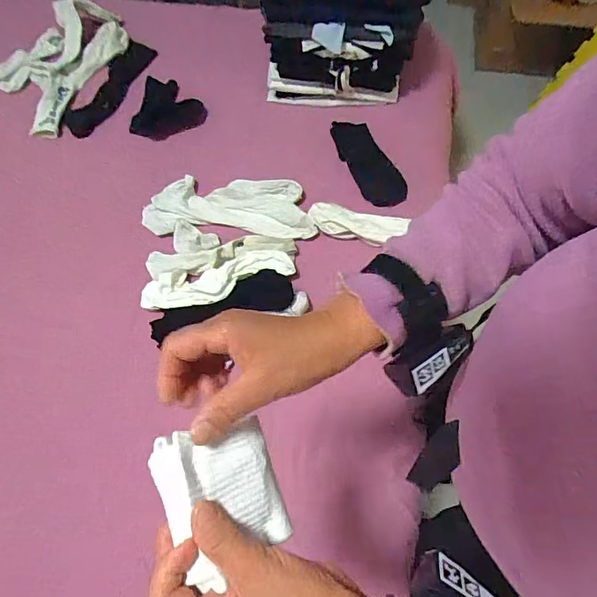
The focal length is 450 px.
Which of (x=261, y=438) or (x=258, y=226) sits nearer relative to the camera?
(x=261, y=438)

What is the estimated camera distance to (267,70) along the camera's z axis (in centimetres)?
91.0

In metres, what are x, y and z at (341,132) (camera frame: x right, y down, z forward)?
(0.084, -0.322, 0.881)

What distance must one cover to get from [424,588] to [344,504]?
0.16 m

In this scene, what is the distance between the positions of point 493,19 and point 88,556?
5.441ft

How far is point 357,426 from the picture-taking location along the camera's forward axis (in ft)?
2.35

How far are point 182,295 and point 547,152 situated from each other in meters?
0.61

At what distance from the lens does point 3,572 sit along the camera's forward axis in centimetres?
70.6

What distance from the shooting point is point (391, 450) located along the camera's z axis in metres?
0.70

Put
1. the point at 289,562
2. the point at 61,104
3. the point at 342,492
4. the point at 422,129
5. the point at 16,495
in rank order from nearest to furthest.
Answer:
the point at 289,562 < the point at 342,492 < the point at 16,495 < the point at 61,104 < the point at 422,129

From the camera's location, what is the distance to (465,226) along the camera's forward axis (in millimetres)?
328

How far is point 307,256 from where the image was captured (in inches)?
32.74

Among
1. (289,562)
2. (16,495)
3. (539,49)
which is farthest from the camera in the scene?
(539,49)

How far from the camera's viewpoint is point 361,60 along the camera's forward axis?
0.86 m

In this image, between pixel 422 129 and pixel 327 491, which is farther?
pixel 422 129

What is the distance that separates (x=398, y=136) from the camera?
3.461 ft

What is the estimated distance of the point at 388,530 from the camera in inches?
25.91

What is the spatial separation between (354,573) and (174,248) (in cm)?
60.2

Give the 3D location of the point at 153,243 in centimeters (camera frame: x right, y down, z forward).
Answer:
(-27.1, -10.3, 84.8)

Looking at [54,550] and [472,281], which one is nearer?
[472,281]

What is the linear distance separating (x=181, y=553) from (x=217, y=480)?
0.05m

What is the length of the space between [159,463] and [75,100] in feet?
2.93

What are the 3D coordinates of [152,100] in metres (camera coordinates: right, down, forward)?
(-0.308, -0.420, 0.958)
